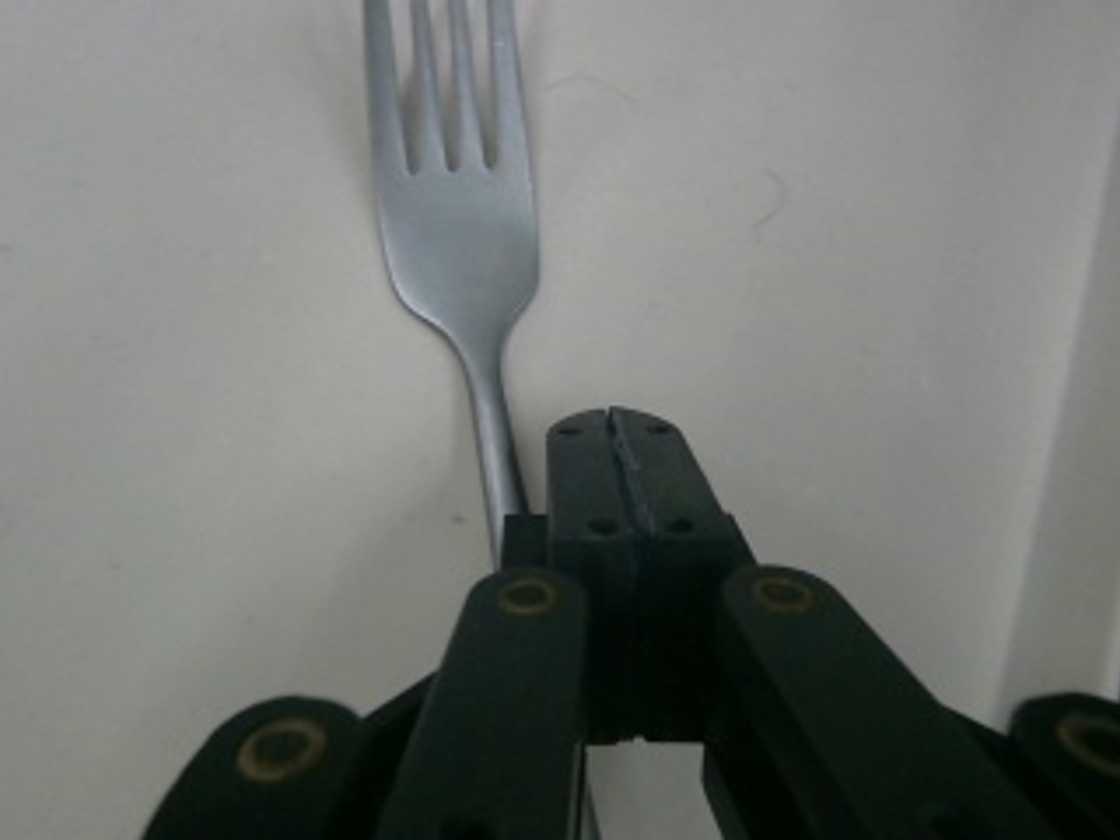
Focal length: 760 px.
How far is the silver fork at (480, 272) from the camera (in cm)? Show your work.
True size ≈ 2.3 cm
Endpoints: (392, 282), (538, 267)
Size in the image = √((538 - 392)² + (282 - 267)²) = 147 px
Depth = focal length × true size / size in the image = 760 × 2.3 / 147 = 11.9 cm
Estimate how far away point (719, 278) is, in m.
0.124
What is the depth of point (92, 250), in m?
0.109
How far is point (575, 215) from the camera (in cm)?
12.2
